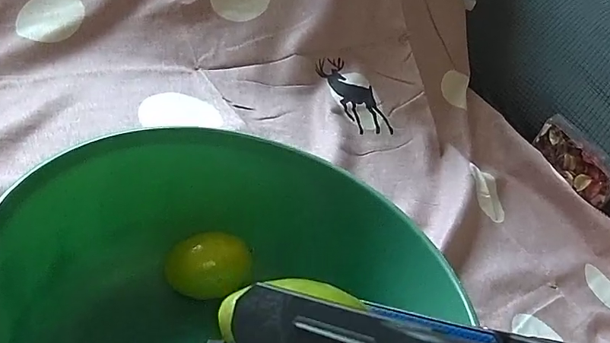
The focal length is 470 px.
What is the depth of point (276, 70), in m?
0.45
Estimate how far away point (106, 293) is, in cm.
22.1
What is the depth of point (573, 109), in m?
0.55
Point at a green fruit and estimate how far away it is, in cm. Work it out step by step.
Position in the image: (208, 265)
Edges: (164, 265), (252, 265)
Apparent span = 252 - 164 = 88 px
Physical span ~ 4.6 cm
Depth = focal length * physical span / apparent span = 470 * 4.6 / 88 = 24.6 cm
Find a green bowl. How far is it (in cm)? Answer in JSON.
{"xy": [69, 330], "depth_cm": 19.9}
